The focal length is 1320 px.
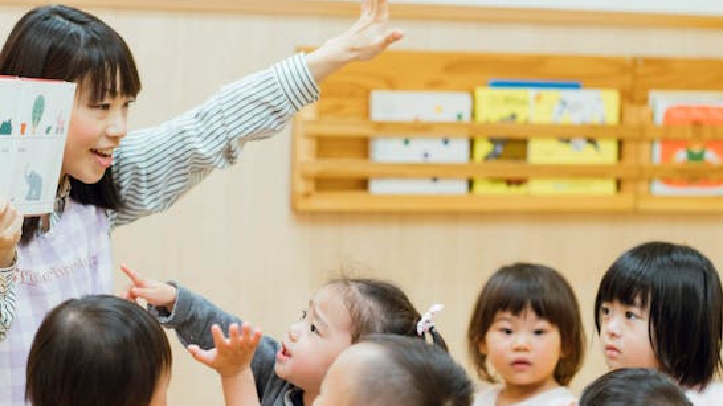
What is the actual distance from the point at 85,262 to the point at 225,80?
181cm

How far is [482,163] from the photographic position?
408 cm

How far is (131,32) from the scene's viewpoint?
3827 millimetres

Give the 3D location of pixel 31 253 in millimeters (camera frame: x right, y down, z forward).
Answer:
(-525, 80, 2087)

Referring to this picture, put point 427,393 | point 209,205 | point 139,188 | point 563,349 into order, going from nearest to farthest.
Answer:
point 427,393, point 139,188, point 563,349, point 209,205

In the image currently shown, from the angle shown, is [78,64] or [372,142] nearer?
[78,64]

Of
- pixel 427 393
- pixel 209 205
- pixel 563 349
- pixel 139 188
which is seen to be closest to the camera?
pixel 427 393

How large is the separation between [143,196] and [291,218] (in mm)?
1716

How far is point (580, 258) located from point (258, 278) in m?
1.05

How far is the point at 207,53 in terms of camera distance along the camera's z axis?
390 centimetres

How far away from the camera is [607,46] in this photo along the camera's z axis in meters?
4.23

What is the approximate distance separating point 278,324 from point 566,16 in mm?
1327

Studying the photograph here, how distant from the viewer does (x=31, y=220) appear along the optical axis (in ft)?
6.86

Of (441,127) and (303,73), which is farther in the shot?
(441,127)

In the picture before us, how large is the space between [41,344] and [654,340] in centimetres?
117

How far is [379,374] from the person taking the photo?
1788mm

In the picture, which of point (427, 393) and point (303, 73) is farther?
point (303, 73)

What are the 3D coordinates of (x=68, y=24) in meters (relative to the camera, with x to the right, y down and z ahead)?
(-0.47, -0.29, 2.10)

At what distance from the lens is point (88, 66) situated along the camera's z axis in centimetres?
210

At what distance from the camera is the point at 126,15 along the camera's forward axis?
3.82m

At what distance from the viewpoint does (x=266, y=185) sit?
399cm

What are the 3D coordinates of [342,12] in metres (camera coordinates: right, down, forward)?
(-0.06, -0.58, 3.98)

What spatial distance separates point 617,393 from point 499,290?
0.93 meters
